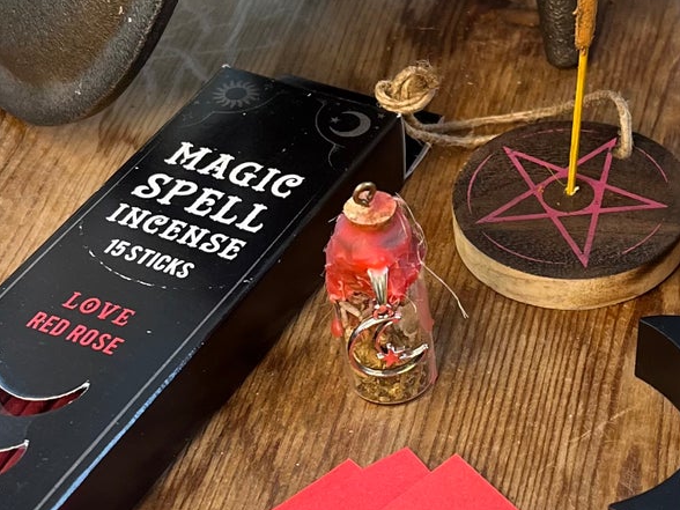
Input: What's the end-to-end length of the glass spell bottle?
A. 5 cm B. 7 cm
Output: A
Input: What's the end-to-end length of the jute twine loop?
A. 13 cm B. 6 cm C. 8 cm
Output: B
Input: how wide would u say the glass spell bottle is
Roughly is fine.
Output: 2 cm
Input: How do the jute twine loop and the glass spell bottle compare, which is closer to the camera?
A. the jute twine loop B. the glass spell bottle
Output: B
